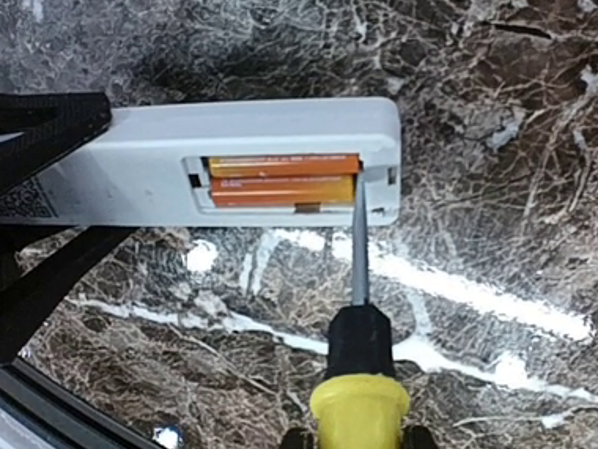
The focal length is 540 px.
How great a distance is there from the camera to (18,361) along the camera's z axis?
0.935 feet

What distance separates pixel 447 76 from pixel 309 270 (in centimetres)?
8.3

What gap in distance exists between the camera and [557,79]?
0.14 meters

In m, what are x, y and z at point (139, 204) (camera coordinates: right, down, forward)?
(-0.050, -0.006, 0.164)

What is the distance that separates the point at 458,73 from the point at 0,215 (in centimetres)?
16.6

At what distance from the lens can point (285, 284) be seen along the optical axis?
199mm

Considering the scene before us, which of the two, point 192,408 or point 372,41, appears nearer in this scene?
point 372,41

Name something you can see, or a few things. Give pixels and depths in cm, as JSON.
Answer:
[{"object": "screwdriver", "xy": [359, 419], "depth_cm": 9.1}]

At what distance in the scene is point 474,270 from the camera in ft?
0.56

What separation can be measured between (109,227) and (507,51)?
14.1 centimetres

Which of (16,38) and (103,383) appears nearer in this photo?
(16,38)

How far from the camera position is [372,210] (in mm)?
160

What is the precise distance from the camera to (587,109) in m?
0.14

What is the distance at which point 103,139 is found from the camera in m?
0.15

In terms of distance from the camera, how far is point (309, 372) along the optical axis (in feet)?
0.68

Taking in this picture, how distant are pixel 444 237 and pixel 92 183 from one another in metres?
0.11

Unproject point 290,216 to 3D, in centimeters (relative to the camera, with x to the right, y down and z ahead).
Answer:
(-0.3, -0.2, 16.4)

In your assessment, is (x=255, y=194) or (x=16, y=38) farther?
(x=16, y=38)
